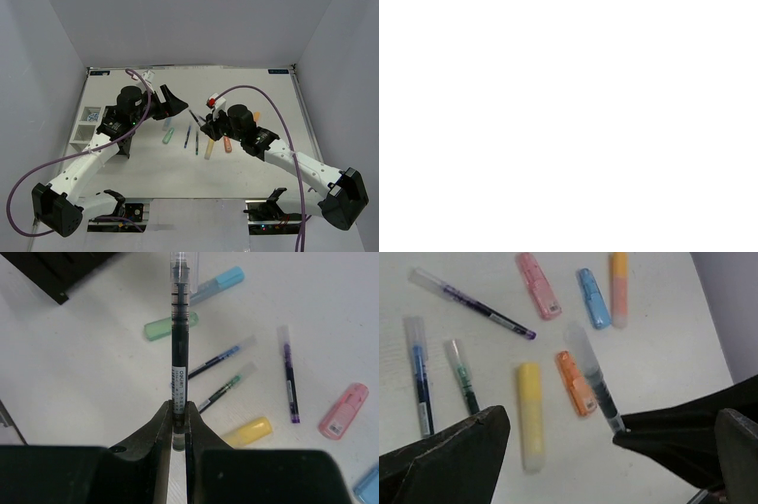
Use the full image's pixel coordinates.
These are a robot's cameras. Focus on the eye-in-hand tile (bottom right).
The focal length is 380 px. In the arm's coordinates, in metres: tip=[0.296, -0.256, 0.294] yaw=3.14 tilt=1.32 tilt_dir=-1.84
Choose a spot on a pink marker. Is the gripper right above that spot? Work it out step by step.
Pink marker: pixel (539, 284)
Going straight down, the gripper lands at: (397, 461)
Gap right in the image ≈ 0.114 m
Gap up in the image ≈ 0.217 m
Image right, in the arm's axes = (cos(yaw), sin(yaw)) = (cos(3.14), sin(3.14)) = (-1.000, 0.002)
Image up, in the arm's axes = (-sin(yaw), cos(yaw)) = (-0.002, -1.000)
Move = gap right × image right + gap up × image up = 0.114 × (-1.000, 0.002) + 0.217 × (-0.002, -1.000) = (-0.114, -0.217) m
Goal = tip + move = (0.296, -0.256) + (-0.114, -0.217) = (0.182, -0.473) m
Length of the move = √((-0.114)² + (-0.217)²) = 0.245 m
Lined up (within 0.02 m)? 0.245 ≥ 0.02, so no
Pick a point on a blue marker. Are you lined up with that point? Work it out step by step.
Blue marker: pixel (594, 298)
Going straight down, the gripper lands at: (397, 461)
Gap right in the image ≈ 0.199 m
Gap up in the image ≈ 0.231 m
Image right, in the arm's axes = (cos(yaw), sin(yaw)) = (cos(3.14), sin(3.14)) = (-1.000, 0.002)
Image up, in the arm's axes = (-sin(yaw), cos(yaw)) = (-0.002, -1.000)
Move = gap right × image right + gap up × image up = 0.199 × (-1.000, 0.002) + 0.231 × (-0.002, -1.000) = (-0.199, -0.231) m
Goal = tip + move = (0.296, -0.256) + (-0.199, -0.231) = (0.097, -0.487) m
Length of the move = √((-0.199)² + (-0.231)²) = 0.305 m
Lined up (within 0.02 m)? 0.305 ≥ 0.02, so no
